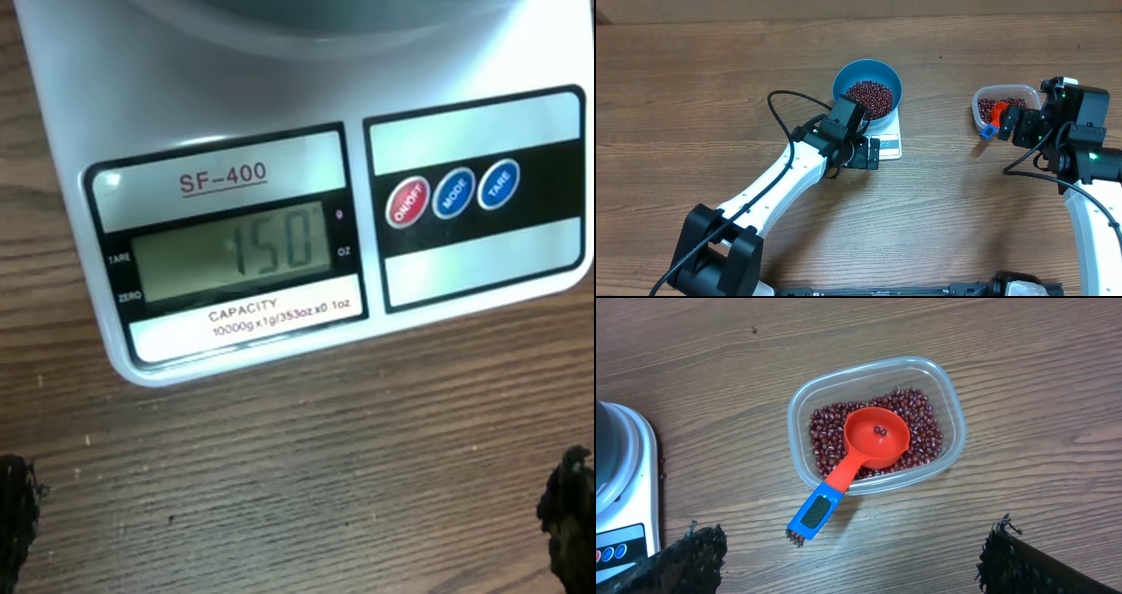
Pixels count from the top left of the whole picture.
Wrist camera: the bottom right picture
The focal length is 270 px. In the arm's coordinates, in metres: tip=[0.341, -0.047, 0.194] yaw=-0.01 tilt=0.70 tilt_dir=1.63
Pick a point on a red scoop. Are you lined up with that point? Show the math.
Red scoop: at (874, 439)
Where the gripper would land if lowered vertically: (868, 526)
Error right in the picture ~ 0.007 m
Error up in the picture ~ 0.088 m
Picture right, in the arm's axes = (cos(yaw), sin(yaw)) = (cos(-0.01), sin(-0.01)) = (1.000, -0.010)
Picture up, in the arm's axes = (-sin(yaw), cos(yaw)) = (0.010, 1.000)
Move = error right * picture right + error up * picture up = 0.007 * (1.000, -0.010) + 0.088 * (0.010, 1.000) = (0.008, 0.088) m
Target = tip + move = (0.341, -0.047) + (0.008, 0.088) = (0.349, 0.041) m
Distance to move = sqrt(0.008**2 + 0.088**2) = 0.088 m
Lined up (within 0.02 m)? 0.088 >= 0.02, so no
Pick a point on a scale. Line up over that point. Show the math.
Scale: at (626, 479)
Where the gripper would land if lowered vertically: (868, 526)
Error right in the picture ~ -0.266 m
Error up in the picture ~ 0.047 m
Picture right, in the arm's axes = (cos(yaw), sin(yaw)) = (cos(-0.01), sin(-0.01)) = (1.000, -0.010)
Picture up, in the arm's axes = (-sin(yaw), cos(yaw)) = (0.010, 1.000)
Move = error right * picture right + error up * picture up = -0.266 * (1.000, -0.010) + 0.047 * (0.010, 1.000) = (-0.266, 0.050) m
Target = tip + move = (0.341, -0.047) + (-0.266, 0.050) = (0.075, 0.003) m
Distance to move = sqrt((-0.266)**2 + 0.050**2) = 0.271 m
Lined up before the move (within 0.02 m)? 0.271 >= 0.02, so no
